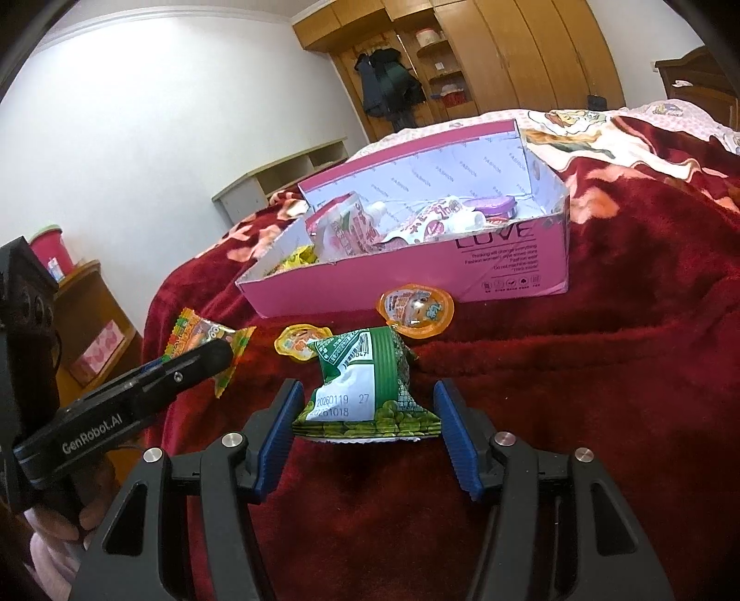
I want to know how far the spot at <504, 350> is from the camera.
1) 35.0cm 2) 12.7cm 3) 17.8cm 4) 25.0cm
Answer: 2
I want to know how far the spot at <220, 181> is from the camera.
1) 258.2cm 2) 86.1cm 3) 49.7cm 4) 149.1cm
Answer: 4
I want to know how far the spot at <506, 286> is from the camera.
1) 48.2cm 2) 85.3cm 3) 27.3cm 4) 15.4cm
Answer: 4
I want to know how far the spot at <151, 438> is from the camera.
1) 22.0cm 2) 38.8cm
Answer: 1
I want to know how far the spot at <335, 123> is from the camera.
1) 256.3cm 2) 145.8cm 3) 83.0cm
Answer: 1
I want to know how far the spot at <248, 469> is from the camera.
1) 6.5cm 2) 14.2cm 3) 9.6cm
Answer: 1
